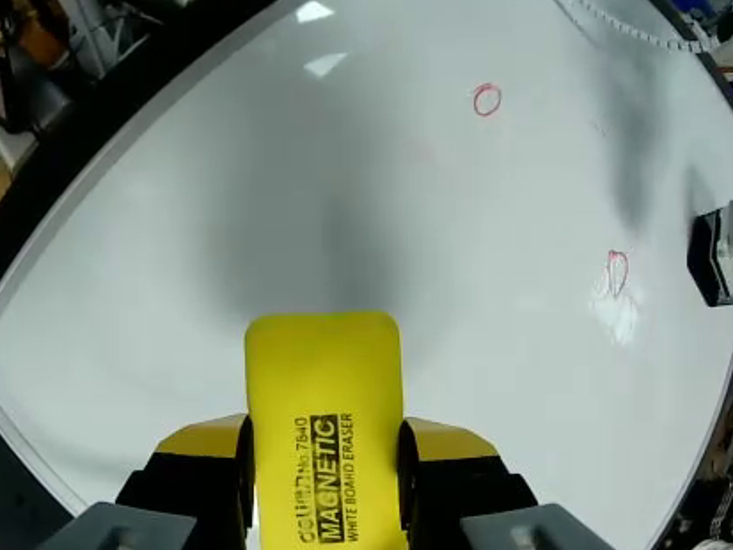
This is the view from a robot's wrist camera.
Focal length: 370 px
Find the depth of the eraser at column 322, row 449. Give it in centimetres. 9.5 cm
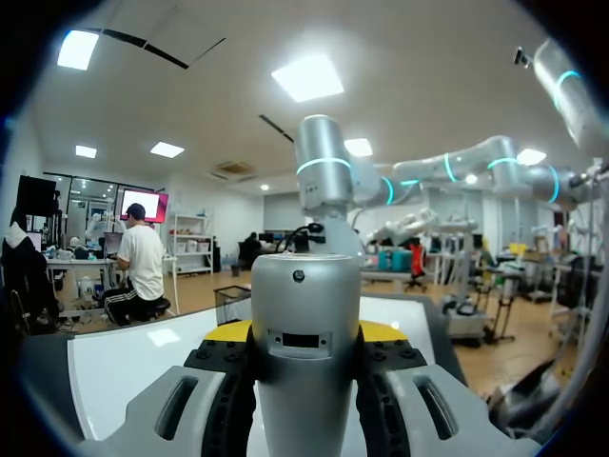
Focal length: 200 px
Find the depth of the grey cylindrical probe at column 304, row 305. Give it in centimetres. 7.3 cm
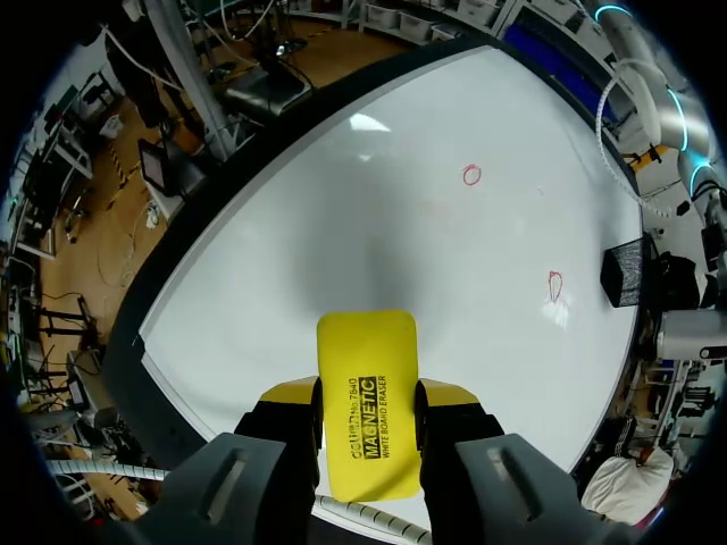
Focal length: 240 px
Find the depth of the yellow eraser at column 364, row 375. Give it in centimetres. 9.6 cm
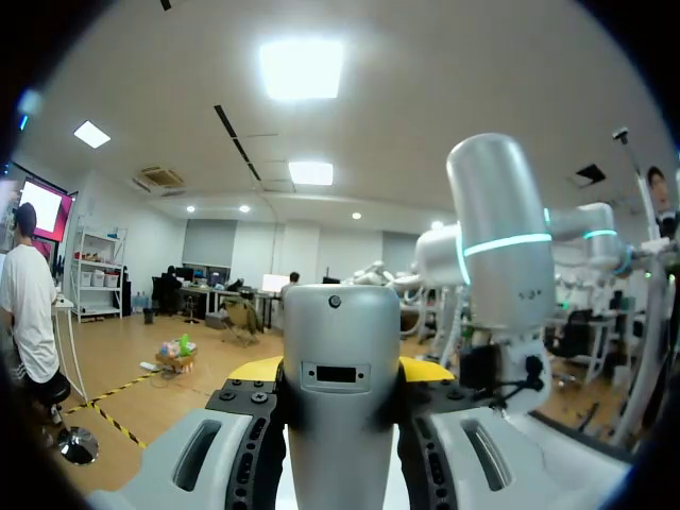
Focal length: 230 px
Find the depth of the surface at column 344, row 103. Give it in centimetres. 166.8 cm
